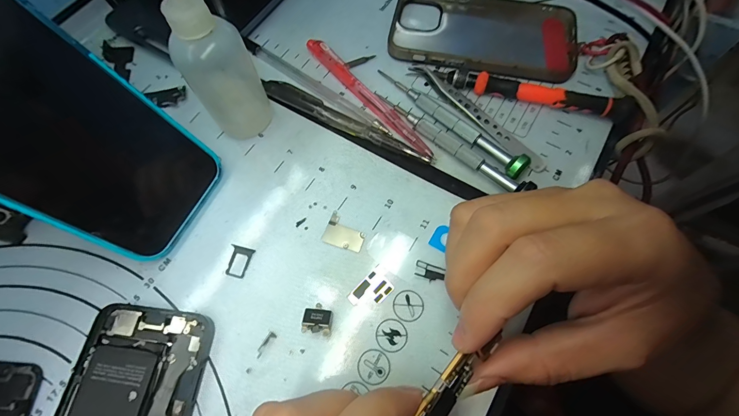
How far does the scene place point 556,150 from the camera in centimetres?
22.3

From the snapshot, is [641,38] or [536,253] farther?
[641,38]

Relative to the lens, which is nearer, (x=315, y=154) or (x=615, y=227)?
(x=615, y=227)

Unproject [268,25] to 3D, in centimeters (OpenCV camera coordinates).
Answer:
(-8.0, -14.5, 26.9)

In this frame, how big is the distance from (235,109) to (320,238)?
97mm

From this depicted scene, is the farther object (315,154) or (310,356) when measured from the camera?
(315,154)

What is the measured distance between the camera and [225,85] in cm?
19.5

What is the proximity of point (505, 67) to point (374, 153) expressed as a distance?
112 mm

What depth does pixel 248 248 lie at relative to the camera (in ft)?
0.67

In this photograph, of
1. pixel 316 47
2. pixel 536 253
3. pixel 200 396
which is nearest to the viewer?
pixel 536 253

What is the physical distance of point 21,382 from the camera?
0.18 m

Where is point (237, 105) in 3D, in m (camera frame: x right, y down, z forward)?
(-0.083, -0.064, 0.211)

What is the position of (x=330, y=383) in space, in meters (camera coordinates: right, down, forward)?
(-0.020, 0.091, 0.175)

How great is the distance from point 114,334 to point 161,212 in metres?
0.18

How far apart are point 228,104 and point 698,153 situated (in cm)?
130.1

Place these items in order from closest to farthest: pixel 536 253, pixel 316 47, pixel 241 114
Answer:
pixel 536 253, pixel 241 114, pixel 316 47

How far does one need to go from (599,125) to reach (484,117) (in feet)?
0.25

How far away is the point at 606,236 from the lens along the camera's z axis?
0.389ft

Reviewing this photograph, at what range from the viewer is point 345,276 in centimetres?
19.6

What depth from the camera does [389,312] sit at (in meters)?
0.19

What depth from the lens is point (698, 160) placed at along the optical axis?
3.283 ft

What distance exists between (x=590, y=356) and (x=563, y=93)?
0.16 metres

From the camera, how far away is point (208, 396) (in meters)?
0.17
